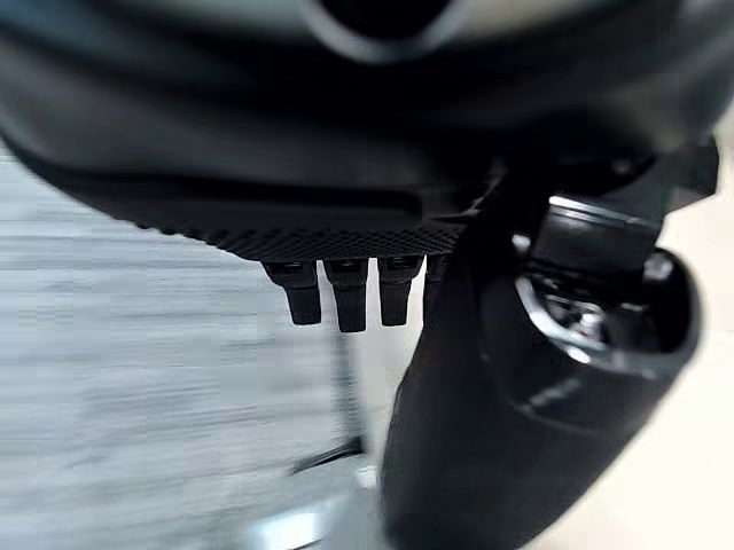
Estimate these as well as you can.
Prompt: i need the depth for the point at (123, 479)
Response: Roughly 19.5 inches

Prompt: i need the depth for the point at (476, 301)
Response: Roughly 2.5 inches

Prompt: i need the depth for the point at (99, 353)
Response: Roughly 21.6 inches

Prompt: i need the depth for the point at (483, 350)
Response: Roughly 2.4 inches

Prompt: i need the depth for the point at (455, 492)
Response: Roughly 3.1 inches

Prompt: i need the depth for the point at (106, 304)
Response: Roughly 22.7 inches

